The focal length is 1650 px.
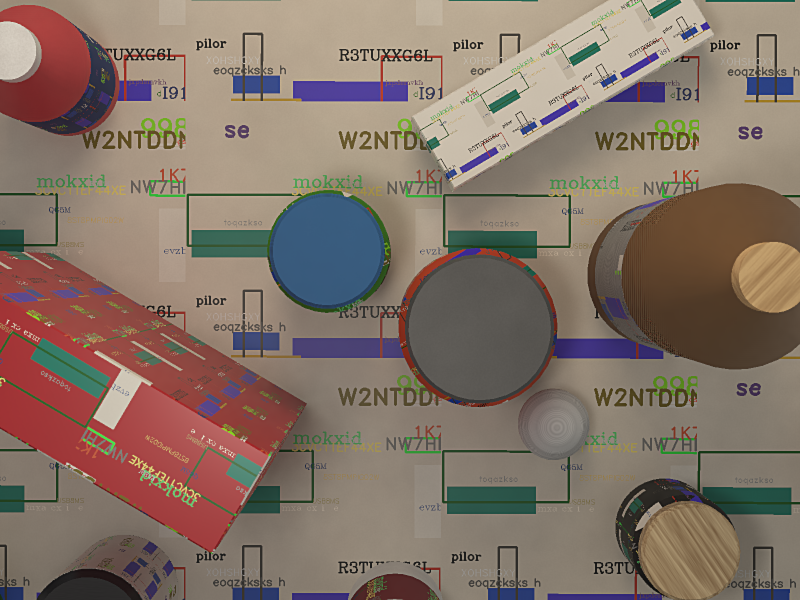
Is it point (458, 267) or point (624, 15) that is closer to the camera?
point (458, 267)

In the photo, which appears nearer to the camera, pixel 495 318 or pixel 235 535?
pixel 495 318

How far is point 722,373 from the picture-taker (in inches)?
39.85

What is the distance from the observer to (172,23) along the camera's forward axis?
39.69 inches

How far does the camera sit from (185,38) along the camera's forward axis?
1.01 metres

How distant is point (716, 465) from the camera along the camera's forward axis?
1.01 m

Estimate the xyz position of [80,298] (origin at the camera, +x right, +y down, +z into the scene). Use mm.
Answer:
(-170, -1, 876)

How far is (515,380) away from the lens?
89.6cm

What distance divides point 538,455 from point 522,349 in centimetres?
11.3

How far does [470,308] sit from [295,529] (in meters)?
0.21

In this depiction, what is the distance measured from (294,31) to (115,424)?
0.36m

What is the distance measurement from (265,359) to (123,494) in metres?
0.29

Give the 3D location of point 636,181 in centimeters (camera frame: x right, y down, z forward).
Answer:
(14.5, -7.2, 101.0)

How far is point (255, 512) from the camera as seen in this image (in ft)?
3.33

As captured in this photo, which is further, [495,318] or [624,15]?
[624,15]

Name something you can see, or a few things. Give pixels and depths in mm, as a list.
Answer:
- bottle (53, 72): 880 mm
- box (555, 83): 972 mm

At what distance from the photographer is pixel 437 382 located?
2.939 ft

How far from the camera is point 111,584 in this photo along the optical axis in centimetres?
89.2
